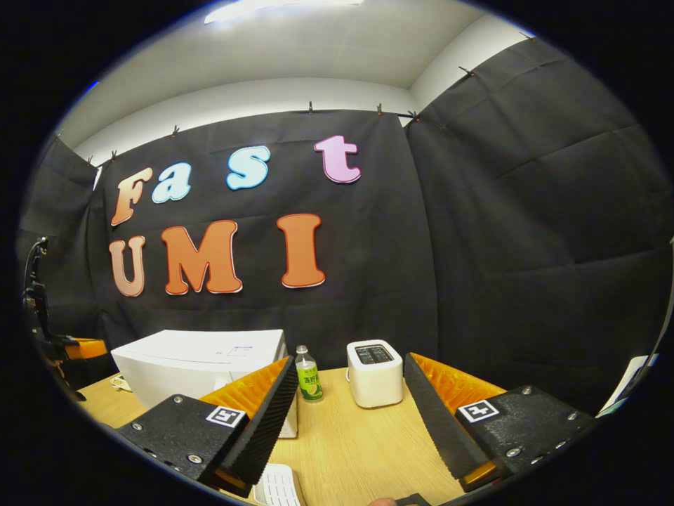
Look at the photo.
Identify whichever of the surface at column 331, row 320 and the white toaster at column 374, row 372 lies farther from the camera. The surface at column 331, row 320
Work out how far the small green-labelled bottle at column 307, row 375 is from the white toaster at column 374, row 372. 17.9 cm
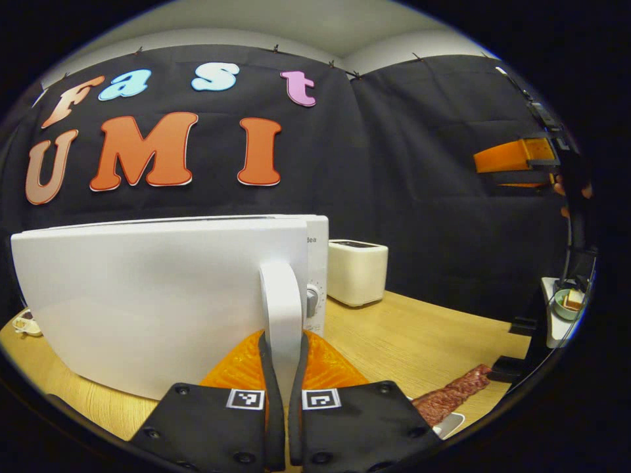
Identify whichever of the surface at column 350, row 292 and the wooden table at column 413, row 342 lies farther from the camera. The surface at column 350, row 292
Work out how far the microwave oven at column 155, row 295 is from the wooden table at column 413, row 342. 37.9 cm
